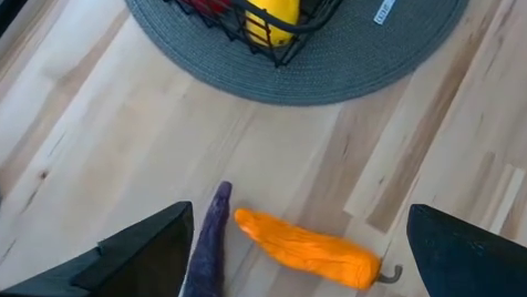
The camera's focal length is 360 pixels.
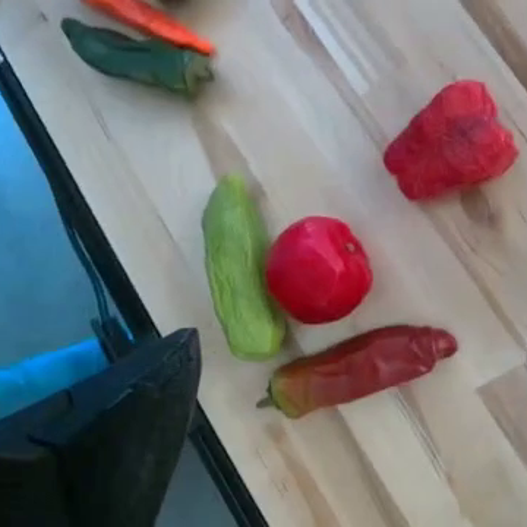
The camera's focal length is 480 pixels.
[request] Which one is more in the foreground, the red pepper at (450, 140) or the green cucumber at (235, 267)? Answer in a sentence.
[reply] The red pepper is closer.
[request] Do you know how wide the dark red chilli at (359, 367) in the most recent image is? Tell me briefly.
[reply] 0.040 metres
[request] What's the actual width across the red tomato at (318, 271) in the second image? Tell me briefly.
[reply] Just about 0.062 metres.
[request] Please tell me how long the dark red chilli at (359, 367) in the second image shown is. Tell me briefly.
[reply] close to 0.129 metres
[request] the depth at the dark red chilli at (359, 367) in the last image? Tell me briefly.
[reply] 0.299 metres.
